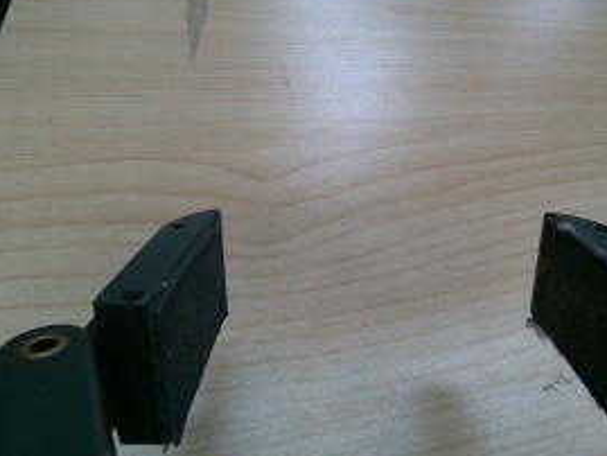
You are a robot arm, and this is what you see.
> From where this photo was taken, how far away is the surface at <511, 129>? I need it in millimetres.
181
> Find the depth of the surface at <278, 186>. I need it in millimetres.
154
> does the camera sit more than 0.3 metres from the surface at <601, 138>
no
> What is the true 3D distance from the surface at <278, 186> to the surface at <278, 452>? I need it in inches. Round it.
3
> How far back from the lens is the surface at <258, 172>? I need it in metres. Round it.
0.16
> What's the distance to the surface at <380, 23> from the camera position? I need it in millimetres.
222
